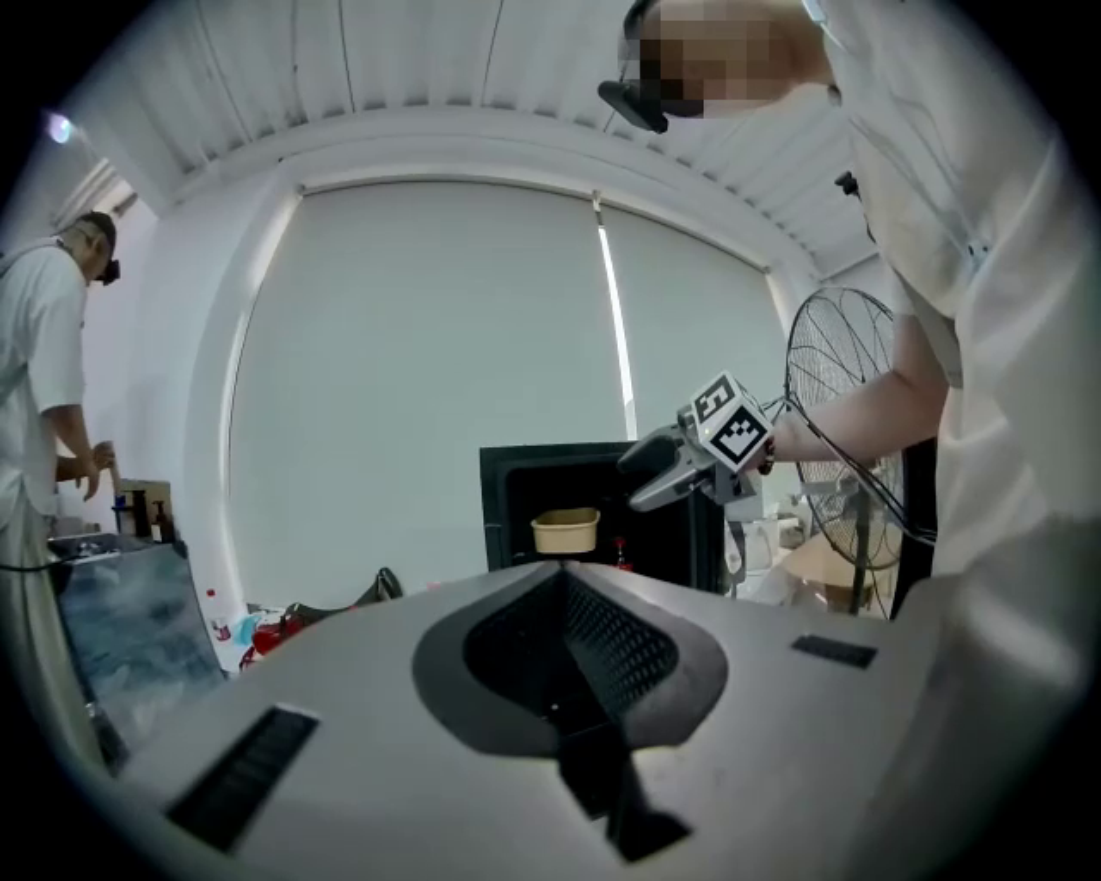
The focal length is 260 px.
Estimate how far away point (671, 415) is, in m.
1.176
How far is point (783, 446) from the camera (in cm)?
25.4
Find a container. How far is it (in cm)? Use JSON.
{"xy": [566, 530], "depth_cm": 39.6}
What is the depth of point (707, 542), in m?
0.391
